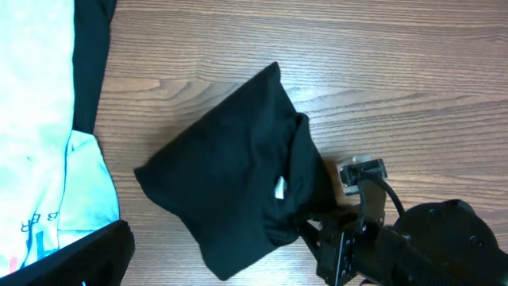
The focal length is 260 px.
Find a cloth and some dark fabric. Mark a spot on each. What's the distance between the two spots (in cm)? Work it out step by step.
Cloth: pixel (55, 179), depth ≈ 30.1 cm
Dark fabric: pixel (209, 178), depth ≈ 31.5 cm
Difference in the image plane ≈ 17.9 cm
Depth difference = 31.5 - 30.1 = 1.4 cm
Distance = sqrt(difference in the image plane^2 + depth difference^2) = sqrt(17.9^2 + 1.4^2) = 18.0 cm
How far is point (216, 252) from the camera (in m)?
0.325
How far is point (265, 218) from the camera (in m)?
0.337
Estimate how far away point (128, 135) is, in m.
0.336
